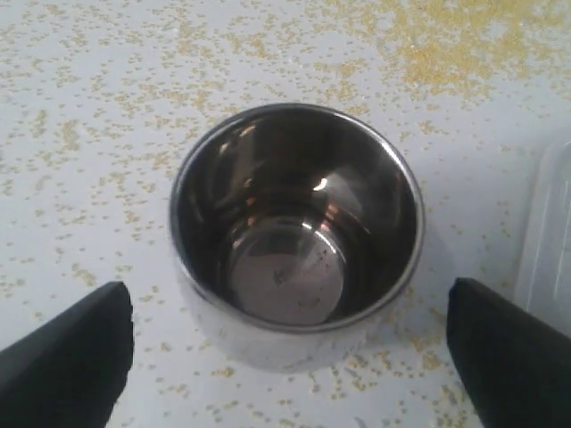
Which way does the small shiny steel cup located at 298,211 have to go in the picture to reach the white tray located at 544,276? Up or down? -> Down.
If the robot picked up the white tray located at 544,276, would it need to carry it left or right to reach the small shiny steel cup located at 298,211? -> Left.
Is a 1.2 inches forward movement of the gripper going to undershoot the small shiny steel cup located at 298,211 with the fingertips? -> Yes.
